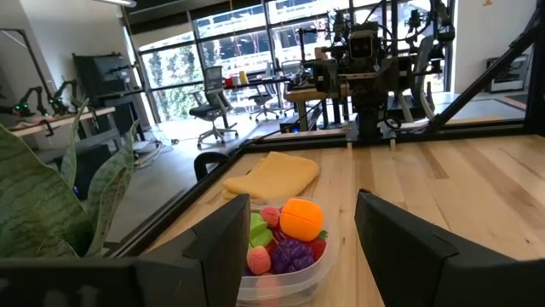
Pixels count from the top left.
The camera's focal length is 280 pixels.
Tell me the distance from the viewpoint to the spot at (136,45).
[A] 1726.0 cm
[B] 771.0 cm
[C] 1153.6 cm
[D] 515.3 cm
D
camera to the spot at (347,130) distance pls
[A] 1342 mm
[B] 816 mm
B
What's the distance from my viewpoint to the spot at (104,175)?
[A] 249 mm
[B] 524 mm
A
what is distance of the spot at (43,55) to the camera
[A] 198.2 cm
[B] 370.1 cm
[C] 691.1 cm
B
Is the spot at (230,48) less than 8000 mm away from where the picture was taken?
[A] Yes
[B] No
A
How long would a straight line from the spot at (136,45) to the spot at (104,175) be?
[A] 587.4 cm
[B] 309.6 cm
A
